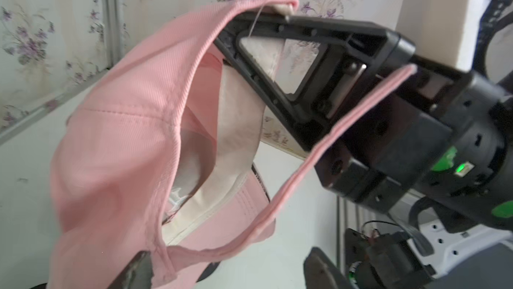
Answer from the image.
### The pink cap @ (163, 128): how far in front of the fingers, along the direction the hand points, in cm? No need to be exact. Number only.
3

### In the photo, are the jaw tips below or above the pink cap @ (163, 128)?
below

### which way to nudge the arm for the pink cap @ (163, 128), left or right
left

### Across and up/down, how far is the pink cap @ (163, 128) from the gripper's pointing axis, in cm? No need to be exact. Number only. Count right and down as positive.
[-3, -4]

